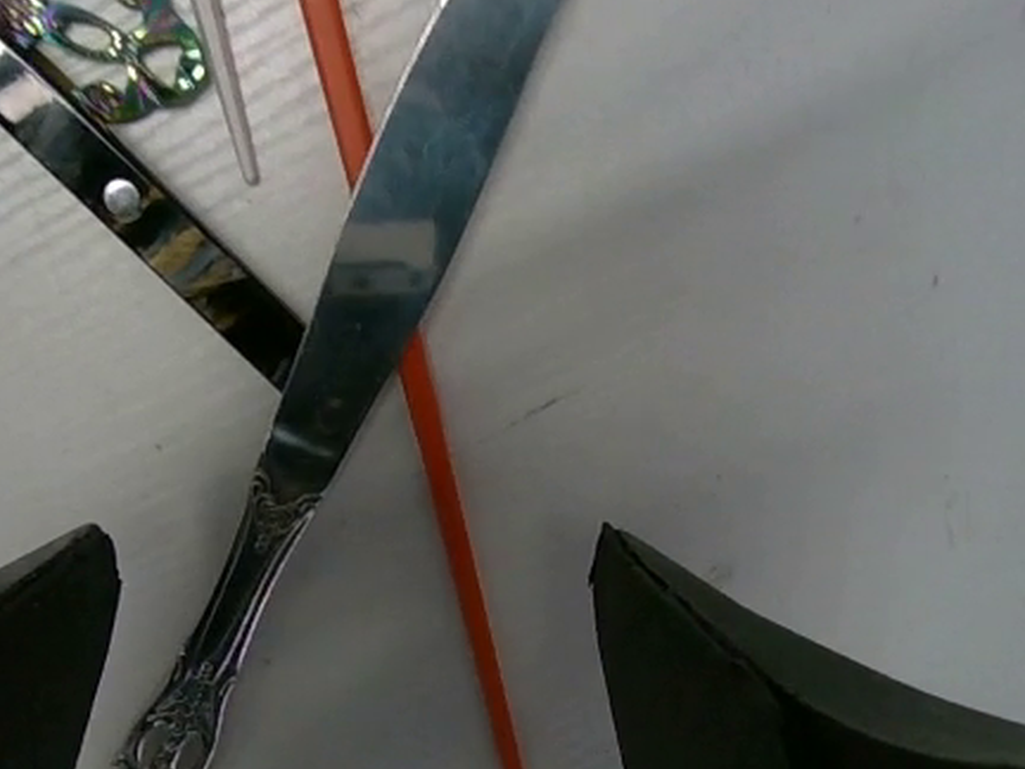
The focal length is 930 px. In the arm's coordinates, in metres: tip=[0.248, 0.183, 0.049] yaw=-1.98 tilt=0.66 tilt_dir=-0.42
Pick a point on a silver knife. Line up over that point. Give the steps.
Silver knife: pixel (466, 79)
Going straight down, the gripper lands at: (361, 491)
Offset right in the image: about 0.018 m
Offset up in the image: about 0.076 m
Image right, in the arm's axes = (cos(yaw), sin(yaw)) = (cos(-1.98), sin(-1.98)) = (-0.398, -0.917)
Image up, in the arm's axes = (-sin(yaw), cos(yaw)) = (0.917, -0.398)
Move = offset right * image right + offset up * image up = 0.018 * (-0.398, -0.917) + 0.076 * (0.917, -0.398) = (0.063, -0.047) m
Target = tip + move = (0.248, 0.183) + (0.063, -0.047) = (0.311, 0.136) m
Length of the move = sqrt(0.063^2 + (-0.047)^2) = 0.079 m
Lined up before the move (within 0.02 m)? 0.079 >= 0.02, so no
